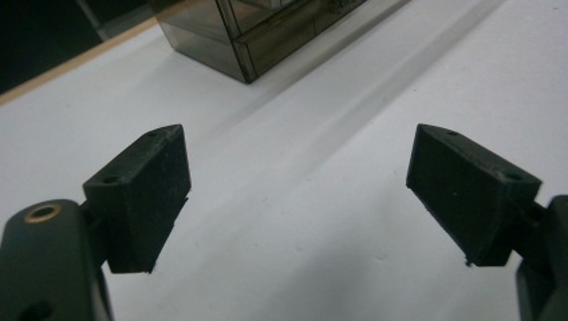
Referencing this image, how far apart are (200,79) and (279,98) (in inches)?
3.36

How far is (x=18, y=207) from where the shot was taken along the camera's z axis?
19.5cm

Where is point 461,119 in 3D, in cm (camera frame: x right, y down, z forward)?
(10.1, -2.3, 16.2)

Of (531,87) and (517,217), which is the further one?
(531,87)

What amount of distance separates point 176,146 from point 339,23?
8.99 inches

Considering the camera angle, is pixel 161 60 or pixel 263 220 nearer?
pixel 263 220

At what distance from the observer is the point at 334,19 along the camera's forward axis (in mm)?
266

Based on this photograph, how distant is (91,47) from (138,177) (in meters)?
1.67

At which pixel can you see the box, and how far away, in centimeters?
(253, 32), 21.3 centimeters

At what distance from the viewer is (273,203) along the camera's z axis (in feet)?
0.50

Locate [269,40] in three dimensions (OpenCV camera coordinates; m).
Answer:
(-0.010, -0.094, 0.226)

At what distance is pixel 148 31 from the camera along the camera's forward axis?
0.36 meters

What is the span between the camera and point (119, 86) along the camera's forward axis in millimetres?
279

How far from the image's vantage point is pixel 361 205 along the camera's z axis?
0.14 m

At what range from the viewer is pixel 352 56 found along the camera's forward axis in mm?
227

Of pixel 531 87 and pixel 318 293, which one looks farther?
pixel 531 87

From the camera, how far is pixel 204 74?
0.26 m
